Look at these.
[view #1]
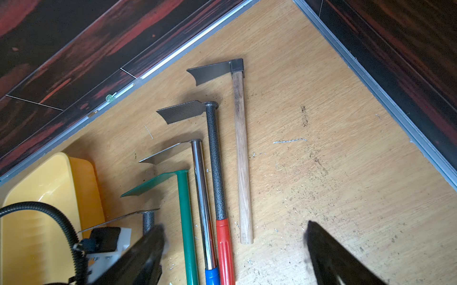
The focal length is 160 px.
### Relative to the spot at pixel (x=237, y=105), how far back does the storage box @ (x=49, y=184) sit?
4.9 inches.

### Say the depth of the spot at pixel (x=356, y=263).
2.5 inches.

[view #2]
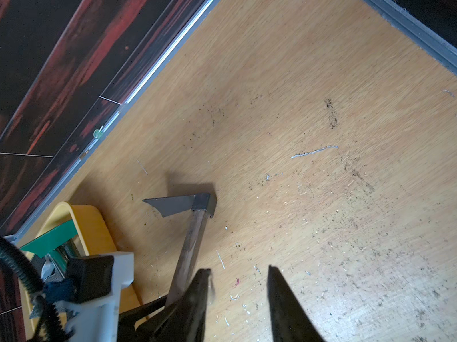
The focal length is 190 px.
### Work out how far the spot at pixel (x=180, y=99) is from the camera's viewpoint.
15.9 inches.

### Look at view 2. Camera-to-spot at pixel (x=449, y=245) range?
8.3 inches.

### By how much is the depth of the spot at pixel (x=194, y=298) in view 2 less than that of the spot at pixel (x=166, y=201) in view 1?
11.7 inches.

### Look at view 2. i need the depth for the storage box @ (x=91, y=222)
17.2 inches.

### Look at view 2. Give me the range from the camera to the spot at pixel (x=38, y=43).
12.9 inches.

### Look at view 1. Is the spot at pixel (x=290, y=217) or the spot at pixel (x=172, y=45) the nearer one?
The spot at pixel (x=290, y=217).

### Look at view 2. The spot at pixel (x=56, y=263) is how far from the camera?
16.4 inches.

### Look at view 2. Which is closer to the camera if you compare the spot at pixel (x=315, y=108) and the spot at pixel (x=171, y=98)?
The spot at pixel (x=315, y=108).

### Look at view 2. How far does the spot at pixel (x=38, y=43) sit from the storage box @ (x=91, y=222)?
12.8 inches.

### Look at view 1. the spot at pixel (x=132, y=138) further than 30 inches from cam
No.

